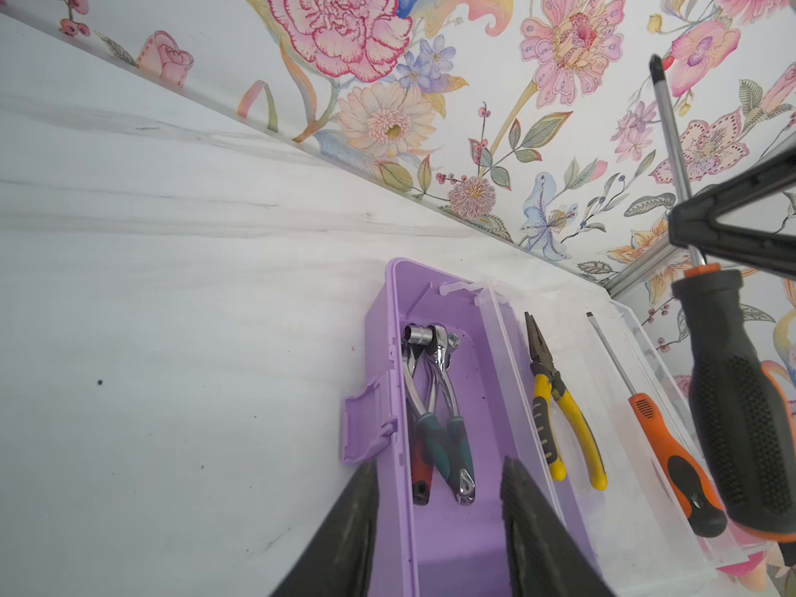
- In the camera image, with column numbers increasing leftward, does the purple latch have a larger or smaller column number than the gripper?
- Larger.
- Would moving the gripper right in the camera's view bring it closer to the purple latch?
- No.
